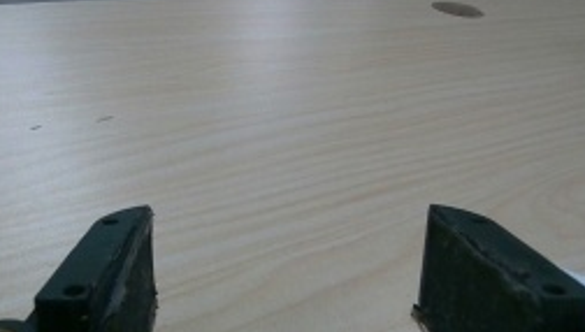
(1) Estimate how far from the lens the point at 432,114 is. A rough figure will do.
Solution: The point at 432,114 lies at roughly 30 cm from the camera.
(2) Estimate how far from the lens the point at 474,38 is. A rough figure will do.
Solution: The point at 474,38 lies at roughly 43 cm from the camera.
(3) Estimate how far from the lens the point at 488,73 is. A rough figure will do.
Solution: The point at 488,73 lies at roughly 37 cm from the camera.
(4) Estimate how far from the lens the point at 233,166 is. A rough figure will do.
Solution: The point at 233,166 lies at roughly 23 cm from the camera.
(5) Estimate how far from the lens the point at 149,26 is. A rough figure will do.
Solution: The point at 149,26 lies at roughly 36 cm from the camera.
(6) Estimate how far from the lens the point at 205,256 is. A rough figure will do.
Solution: The point at 205,256 lies at roughly 17 cm from the camera.
